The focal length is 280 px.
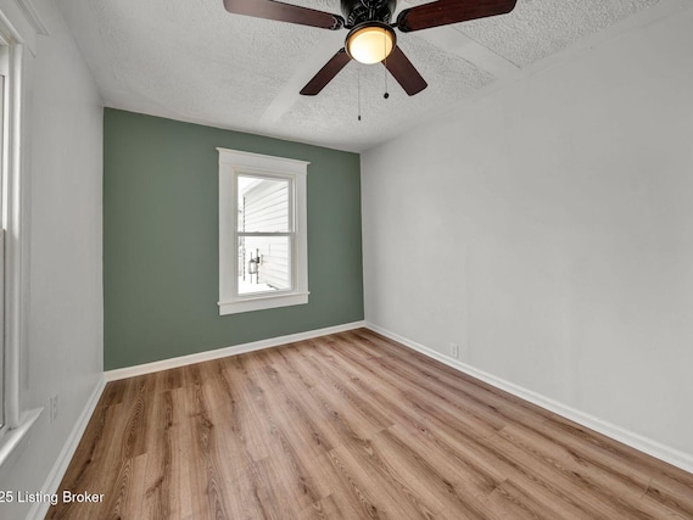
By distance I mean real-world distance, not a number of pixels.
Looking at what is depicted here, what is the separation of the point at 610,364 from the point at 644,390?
7.8 inches

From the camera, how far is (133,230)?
294 cm

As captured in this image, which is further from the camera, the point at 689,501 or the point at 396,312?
the point at 396,312

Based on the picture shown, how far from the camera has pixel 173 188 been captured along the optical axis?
3114mm

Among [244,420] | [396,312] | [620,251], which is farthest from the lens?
[396,312]

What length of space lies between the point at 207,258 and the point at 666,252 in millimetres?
3850

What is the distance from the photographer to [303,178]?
3835 mm

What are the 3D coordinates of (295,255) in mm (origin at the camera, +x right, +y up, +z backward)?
(-673, 65, -3858)

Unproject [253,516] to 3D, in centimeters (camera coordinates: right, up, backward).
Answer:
(-44, -123, -138)

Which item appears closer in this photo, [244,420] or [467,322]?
[244,420]

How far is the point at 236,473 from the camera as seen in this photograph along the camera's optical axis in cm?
165

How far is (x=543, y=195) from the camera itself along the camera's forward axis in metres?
2.14

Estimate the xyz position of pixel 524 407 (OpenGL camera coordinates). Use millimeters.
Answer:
(1411, -1164, -2183)

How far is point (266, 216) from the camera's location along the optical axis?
4.09m

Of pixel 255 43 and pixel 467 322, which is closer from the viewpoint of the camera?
pixel 255 43

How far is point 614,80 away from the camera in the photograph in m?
1.77

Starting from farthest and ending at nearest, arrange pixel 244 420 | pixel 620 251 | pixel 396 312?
pixel 396 312
pixel 244 420
pixel 620 251

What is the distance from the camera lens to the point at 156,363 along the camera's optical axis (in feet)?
9.85

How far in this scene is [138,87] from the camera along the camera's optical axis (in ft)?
8.15

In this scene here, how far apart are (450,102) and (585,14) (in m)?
1.16

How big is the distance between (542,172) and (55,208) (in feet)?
10.6

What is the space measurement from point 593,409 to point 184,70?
12.8 ft

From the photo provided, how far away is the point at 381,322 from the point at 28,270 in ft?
11.1
